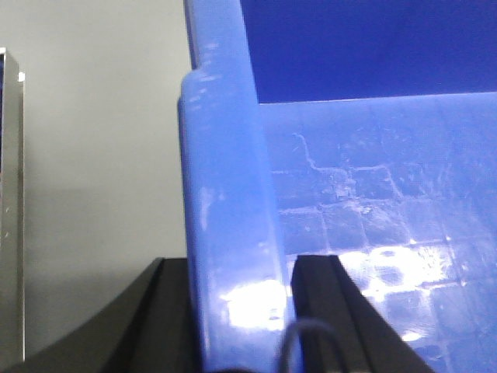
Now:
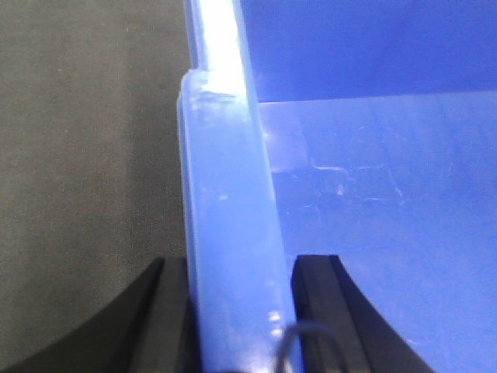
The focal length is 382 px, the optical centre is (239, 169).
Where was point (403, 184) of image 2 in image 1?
[403, 185]
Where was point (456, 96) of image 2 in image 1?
[456, 97]
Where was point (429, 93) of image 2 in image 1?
[429, 93]
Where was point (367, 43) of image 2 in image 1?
[368, 43]
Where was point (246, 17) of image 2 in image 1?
[246, 17]
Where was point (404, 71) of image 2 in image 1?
[405, 72]
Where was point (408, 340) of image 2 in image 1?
[408, 341]
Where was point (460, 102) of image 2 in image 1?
[460, 103]
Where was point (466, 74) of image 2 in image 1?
[466, 75]
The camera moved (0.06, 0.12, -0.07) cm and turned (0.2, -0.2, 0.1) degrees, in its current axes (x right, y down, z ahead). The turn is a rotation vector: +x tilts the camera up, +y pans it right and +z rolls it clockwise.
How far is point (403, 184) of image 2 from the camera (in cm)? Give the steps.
Match in image 1: (403, 185)
Lens distortion: small
Without the rotation = (403, 185) rotated by (-0.2, 0.2, -0.1) degrees = (405, 186)
Parallax in x = 405 − 403 = 2 px, too small to triangulate
Estimated depth ≈ 29.3 cm
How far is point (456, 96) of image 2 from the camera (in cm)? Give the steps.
Match in image 1: (456, 97)
Lens distortion: small
Without the rotation = (456, 97) rotated by (-0.2, 0.2, -0.1) degrees = (457, 98)
Parallax in y = 98 − 96 = 2 px, too small to triangulate
Estimated depth ≈ 33.3 cm
